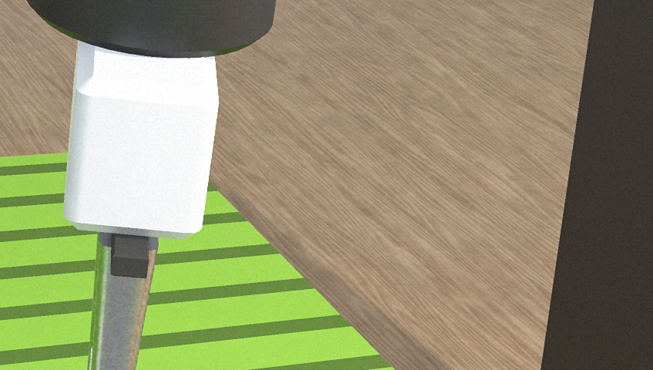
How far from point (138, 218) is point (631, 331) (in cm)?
142.7

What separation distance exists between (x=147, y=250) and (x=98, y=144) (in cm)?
3.0

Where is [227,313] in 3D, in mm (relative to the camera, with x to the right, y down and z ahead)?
(-59, 76, 1169)

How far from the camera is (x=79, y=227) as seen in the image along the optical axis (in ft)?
1.612

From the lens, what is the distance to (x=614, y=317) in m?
1.893

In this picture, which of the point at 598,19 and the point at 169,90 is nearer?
the point at 169,90

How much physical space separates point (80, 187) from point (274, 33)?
3.763 m

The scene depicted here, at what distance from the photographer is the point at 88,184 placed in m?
0.484

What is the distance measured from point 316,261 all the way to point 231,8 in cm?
262.1

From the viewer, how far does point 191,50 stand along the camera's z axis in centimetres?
49.1

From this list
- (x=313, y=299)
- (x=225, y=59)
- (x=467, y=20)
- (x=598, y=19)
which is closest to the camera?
(x=313, y=299)

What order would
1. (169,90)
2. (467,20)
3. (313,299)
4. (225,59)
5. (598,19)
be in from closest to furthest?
(169,90) < (313,299) < (598,19) < (225,59) < (467,20)

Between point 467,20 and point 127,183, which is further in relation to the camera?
point 467,20

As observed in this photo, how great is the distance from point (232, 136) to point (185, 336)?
247.9 centimetres

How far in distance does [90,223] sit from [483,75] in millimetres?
3632

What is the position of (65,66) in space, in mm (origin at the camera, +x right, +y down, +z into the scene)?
(-515, -233, 3895)

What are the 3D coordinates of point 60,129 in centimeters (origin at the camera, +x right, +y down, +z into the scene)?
(-47.9, -9.9, 355.8)

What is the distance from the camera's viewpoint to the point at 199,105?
47.7cm

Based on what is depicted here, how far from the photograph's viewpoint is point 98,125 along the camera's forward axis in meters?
0.477

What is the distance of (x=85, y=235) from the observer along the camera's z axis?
1.258m

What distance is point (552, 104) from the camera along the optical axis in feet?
12.970

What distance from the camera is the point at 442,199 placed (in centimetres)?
340.9

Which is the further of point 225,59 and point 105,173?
point 225,59
